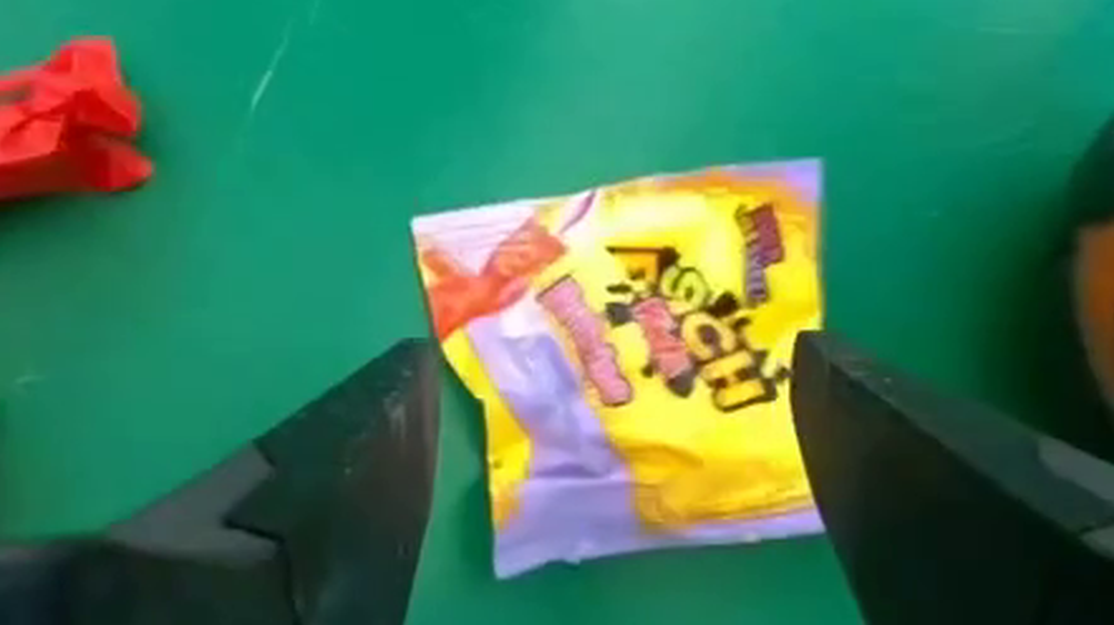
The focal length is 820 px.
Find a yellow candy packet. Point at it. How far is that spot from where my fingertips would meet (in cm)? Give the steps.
Where the fingertips would meet: at (610, 383), depth ≈ 10.9 cm
Yellow candy packet: at (638, 361), depth ≈ 13.6 cm
Ahead = object depth − fingertip depth = 13.6 − 10.9 = 2.7 cm
Right of the fingertips ≈ 0.7 cm
Down from the fingertips ≈ 0.1 cm
Straight-line distance = √(ahead² + right² + down²) = √(2.7² + 0.7² + 0.1²) = 2.8 cm
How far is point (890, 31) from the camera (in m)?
0.20
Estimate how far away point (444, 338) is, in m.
0.14
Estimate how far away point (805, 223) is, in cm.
15.0
